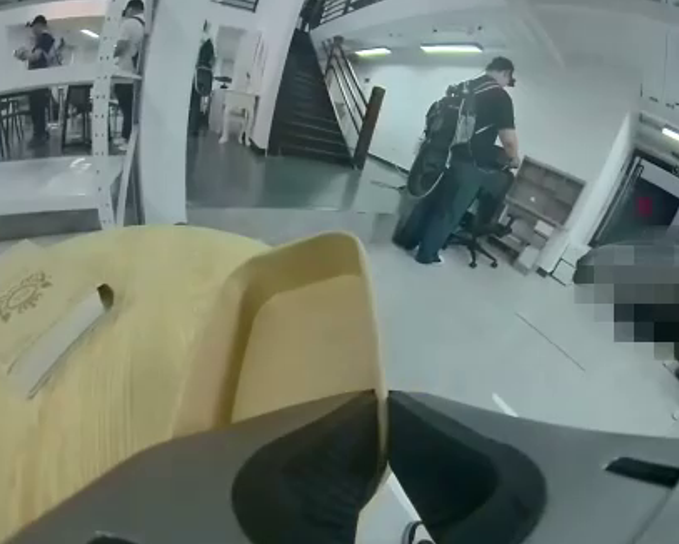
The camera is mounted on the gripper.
(1) In this picture, how far from the camera is point (344, 142)?
A. 7.62 m
B. 2.00 m
C. 3.91 m
Solution: C
(2) Say whether point (332, 32) sits closer to the lens than point (386, 232) does.
A. Yes
B. No
Solution: B
(3) What's the distance to point (401, 364) from the camera position?
A. 2.88 m
B. 1.18 m
C. 1.84 m
D. 4.50 m
Solution: B
(4) Could you estimate how far point (336, 199) is from the camera?
A. 2.18 m
B. 0.46 m
C. 1.00 m
D. 0.21 m
Solution: A
(5) Answer this for the image: point (371, 122) closer to the camera than point (538, 234)?
A. No
B. Yes
Solution: A
